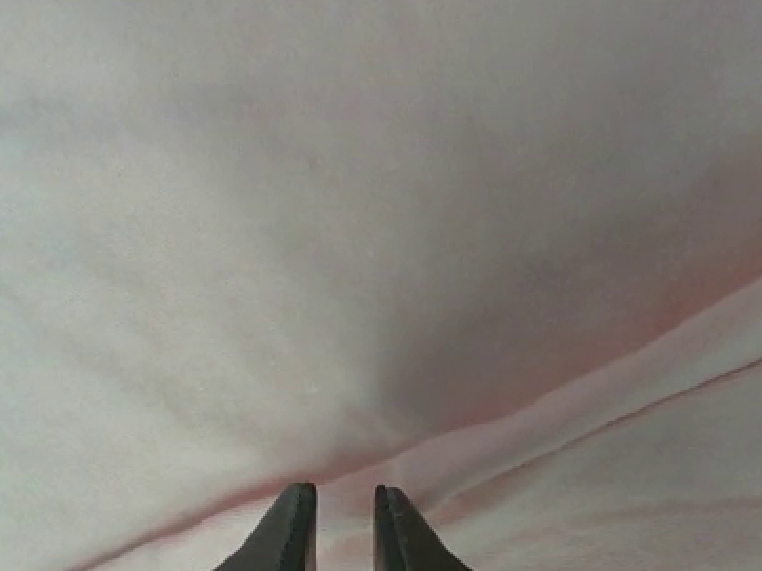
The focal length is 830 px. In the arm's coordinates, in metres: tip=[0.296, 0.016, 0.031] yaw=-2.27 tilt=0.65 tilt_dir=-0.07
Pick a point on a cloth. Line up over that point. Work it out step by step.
Cloth: pixel (579, 211)
Where the gripper would land: (382, 464)
Gap right in the image: about 0.035 m
Gap up in the image: about 0.052 m
Image right, in the arm's axes = (cos(yaw), sin(yaw)) = (cos(-2.27), sin(-2.27)) = (-0.644, -0.765)
Image up, in the arm's axes = (-sin(yaw), cos(yaw)) = (0.765, -0.644)
Move = gap right * image right + gap up * image up = 0.035 * (-0.644, -0.765) + 0.052 * (0.765, -0.644) = (0.017, -0.060) m
New position = tip + move = (0.296, 0.016) + (0.017, -0.060) = (0.313, -0.044) m
Length of the move = sqrt(0.017^2 + (-0.060)^2) = 0.062 m
Lined up to begin with (within 0.02 m)? 0.062 >= 0.02, so no
